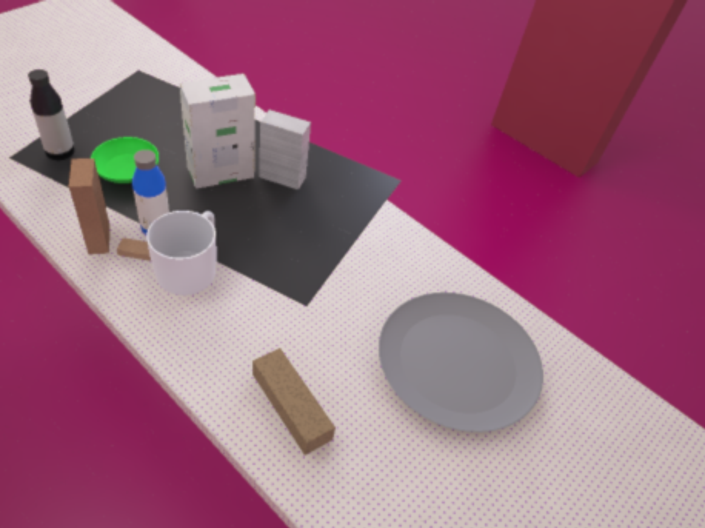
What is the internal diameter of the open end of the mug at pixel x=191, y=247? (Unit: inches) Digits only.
3.6

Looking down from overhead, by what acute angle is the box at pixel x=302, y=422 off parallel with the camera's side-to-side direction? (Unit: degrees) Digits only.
55

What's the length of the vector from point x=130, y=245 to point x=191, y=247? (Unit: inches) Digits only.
3.6

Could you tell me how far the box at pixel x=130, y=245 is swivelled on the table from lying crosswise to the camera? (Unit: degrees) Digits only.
6

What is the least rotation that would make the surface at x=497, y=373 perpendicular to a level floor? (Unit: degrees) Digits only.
90

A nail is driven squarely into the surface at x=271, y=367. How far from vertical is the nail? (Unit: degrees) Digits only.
0

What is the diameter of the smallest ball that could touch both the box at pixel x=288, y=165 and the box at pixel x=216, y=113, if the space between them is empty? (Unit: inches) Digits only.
0.3

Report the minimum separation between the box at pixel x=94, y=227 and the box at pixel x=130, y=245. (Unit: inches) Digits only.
0.6

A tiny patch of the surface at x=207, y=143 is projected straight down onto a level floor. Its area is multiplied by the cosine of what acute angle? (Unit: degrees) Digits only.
90

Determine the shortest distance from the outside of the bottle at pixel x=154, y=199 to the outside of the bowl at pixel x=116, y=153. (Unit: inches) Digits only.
2.7

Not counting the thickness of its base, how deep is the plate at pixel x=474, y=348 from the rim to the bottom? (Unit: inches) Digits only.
0.5

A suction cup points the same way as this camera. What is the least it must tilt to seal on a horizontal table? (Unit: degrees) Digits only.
43

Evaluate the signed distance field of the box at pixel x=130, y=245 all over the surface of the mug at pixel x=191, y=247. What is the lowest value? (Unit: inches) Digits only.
0.4

